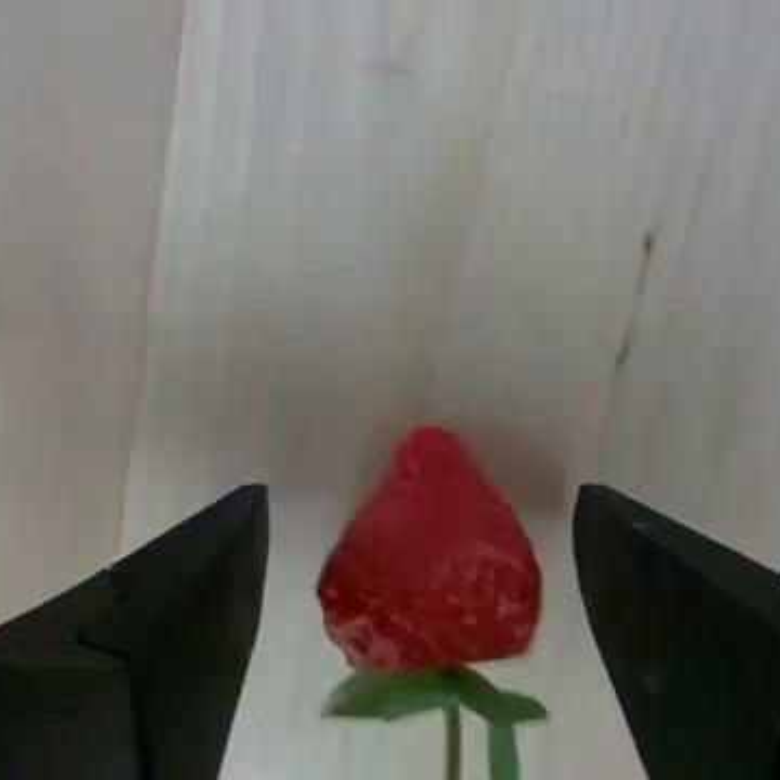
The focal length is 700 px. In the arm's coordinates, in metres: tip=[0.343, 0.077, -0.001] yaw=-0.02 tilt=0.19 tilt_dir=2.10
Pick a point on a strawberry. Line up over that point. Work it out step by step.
Strawberry: at (434, 557)
Where the gripper would land: (426, 519)
Offset right in the image ≈ 0.001 m
Offset up in the image ≈ 0.001 m
Image right, in the arm's axes = (cos(yaw), sin(yaw)) = (cos(-0.02), sin(-0.02)) = (1.000, -0.020)
Image up, in the arm's axes = (-sin(yaw), cos(yaw)) = (0.020, 1.000)
Move = offset right × image right + offset up × image up = 0.001 × (1.000, -0.020) + 0.001 × (0.020, 1.000) = (0.001, 0.001) m
New position = tip + move = (0.343, 0.077) + (0.001, 0.001) = (0.344, 0.078) m
Length of the move = √(0.001² + 0.001²) = 0.001 m
Lined up already (within 0.02 m)? 0.001 < 0.02, so yes
